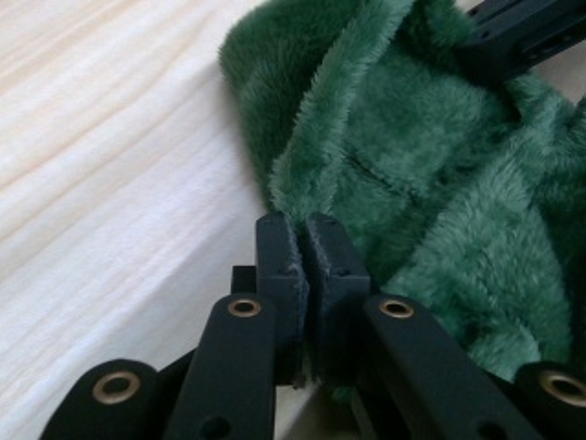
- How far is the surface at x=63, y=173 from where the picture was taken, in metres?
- 0.126 m
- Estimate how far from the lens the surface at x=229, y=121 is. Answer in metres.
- 0.145 m
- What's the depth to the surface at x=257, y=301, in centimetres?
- 7.2 cm
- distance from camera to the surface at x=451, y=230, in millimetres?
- 120 mm
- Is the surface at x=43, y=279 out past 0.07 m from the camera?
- Yes
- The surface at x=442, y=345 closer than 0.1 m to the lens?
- Yes
